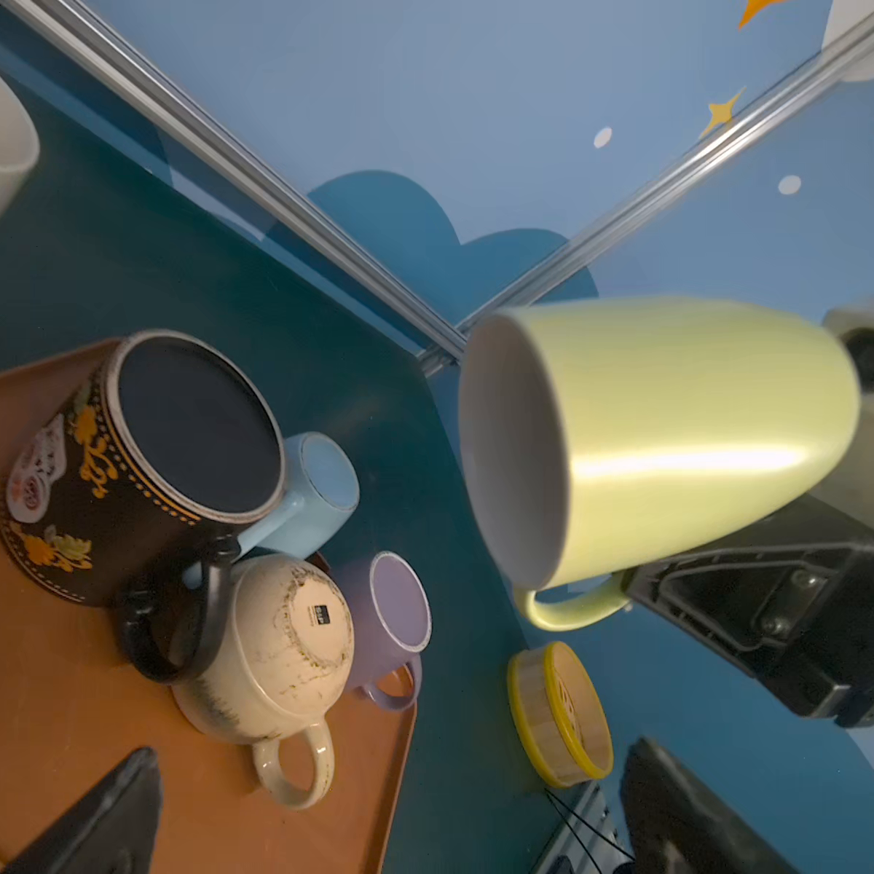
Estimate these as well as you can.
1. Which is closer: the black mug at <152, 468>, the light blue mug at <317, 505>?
The black mug.
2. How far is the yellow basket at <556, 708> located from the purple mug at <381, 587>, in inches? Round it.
Approx. 15 in.
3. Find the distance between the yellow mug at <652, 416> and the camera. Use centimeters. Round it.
Approx. 12 cm.
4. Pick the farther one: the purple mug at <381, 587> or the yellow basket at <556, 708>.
The yellow basket.
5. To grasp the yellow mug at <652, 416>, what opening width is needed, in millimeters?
Approx. 72 mm.
